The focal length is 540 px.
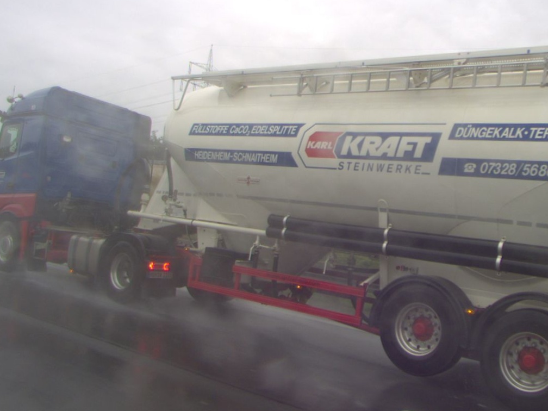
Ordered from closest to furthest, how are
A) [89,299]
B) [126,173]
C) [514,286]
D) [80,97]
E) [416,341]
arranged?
[514,286], [416,341], [89,299], [80,97], [126,173]

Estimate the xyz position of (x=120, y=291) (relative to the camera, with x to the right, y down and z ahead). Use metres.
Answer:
(-2.53, 1.40, 9.44)

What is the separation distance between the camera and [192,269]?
8.61 metres

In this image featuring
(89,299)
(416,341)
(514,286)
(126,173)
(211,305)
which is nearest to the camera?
(514,286)

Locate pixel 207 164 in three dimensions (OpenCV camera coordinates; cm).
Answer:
(-110, -65, 951)

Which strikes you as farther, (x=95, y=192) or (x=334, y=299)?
(x=95, y=192)

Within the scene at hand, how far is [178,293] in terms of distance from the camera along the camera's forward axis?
8567 millimetres

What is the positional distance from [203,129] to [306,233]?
2441 mm

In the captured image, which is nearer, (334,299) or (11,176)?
(334,299)

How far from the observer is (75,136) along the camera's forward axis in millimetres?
11046

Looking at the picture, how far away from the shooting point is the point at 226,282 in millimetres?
9256

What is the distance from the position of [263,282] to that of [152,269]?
90.5 inches

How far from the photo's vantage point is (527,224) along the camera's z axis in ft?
17.8

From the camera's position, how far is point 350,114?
22.8ft

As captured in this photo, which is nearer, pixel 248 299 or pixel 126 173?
pixel 248 299

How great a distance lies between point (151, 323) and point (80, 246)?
3112 mm

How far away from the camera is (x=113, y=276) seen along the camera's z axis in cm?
939

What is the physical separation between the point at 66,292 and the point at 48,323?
117cm

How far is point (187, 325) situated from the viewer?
824 cm

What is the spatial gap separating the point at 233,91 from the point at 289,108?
1442mm

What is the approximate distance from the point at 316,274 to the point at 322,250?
68 cm

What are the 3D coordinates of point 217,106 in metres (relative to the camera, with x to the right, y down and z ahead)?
(-0.84, -1.45, 8.60)

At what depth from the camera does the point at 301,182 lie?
7.38 meters
